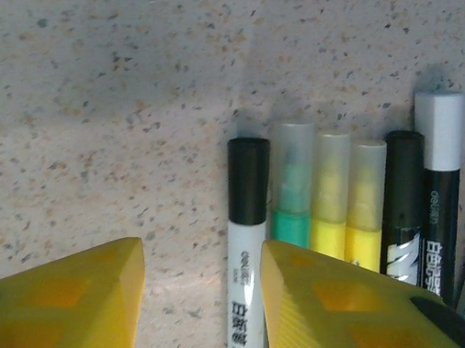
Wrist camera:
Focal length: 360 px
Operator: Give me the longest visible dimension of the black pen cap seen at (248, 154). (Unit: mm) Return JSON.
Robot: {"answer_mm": 33}
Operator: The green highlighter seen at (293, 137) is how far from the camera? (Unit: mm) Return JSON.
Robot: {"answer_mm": 132}
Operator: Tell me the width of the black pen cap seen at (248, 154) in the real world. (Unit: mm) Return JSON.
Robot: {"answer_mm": 15}
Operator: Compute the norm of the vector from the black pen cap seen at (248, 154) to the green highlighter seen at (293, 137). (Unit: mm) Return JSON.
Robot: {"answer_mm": 18}
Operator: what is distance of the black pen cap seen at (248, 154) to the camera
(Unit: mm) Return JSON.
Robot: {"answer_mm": 130}
